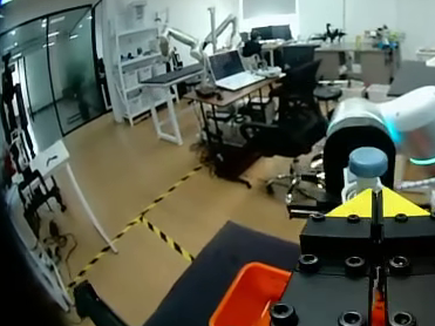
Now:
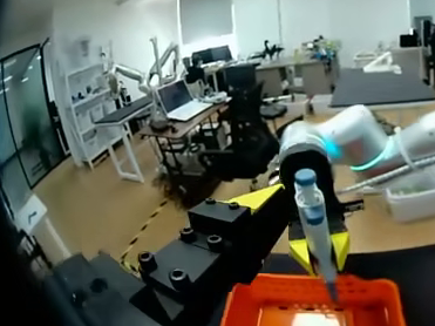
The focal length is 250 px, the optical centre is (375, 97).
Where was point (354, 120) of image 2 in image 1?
[425, 102]
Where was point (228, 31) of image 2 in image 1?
[290, 10]
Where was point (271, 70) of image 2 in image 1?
[330, 54]
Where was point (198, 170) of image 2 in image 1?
[240, 141]
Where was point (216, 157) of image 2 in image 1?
[260, 130]
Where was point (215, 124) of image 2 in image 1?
[265, 99]
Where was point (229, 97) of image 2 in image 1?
[283, 73]
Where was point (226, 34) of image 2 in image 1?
[289, 14]
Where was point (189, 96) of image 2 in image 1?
[241, 67]
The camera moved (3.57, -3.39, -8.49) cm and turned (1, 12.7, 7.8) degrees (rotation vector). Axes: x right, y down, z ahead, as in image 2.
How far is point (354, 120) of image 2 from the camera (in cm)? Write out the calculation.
Match in image 1: (425, 102)
Lens distortion: small
Without the rotation = (425, 102) rotated by (-1, -12.7, -7.8) degrees = (370, 103)
Disparity in y = 103 - 120 = -17 px
Pixels from centre = 103 - 97 = 6 px
Depth = (focal length · move down - pixels from centre · move ahead) / disparity = (250 · (-3.39) - 6 · (-8.49)) / (-17) = (-847.5 - (-50.94)) / (-17) = -796.56 / (-17) = 46.9 cm
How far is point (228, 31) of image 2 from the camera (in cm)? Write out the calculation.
Match in image 1: (290, 10)
Lens distortion: too large to triangulate
Depth by eye ≈ 459.5 cm
